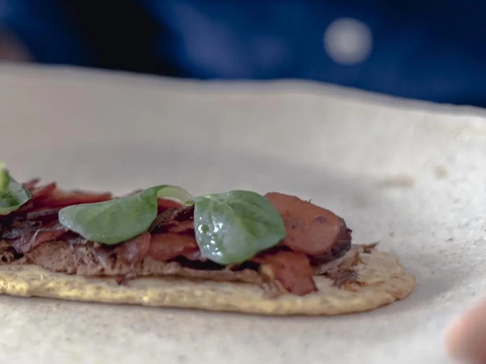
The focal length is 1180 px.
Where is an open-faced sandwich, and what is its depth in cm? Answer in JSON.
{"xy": [123, 245], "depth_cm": 29.4}
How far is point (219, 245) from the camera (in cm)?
28.3
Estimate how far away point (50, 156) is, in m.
0.383
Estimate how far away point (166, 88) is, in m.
0.398
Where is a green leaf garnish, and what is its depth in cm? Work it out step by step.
Location: (115, 215)
Endpoints: (63, 226), (188, 196)
Size in the image = √((188 − 63)² + (226 − 196)²) = 129 px
True size ≈ 3.2 cm
Depth = focal length × true size / size in the image = 1180 × 3.2 / 129 = 29.3 cm
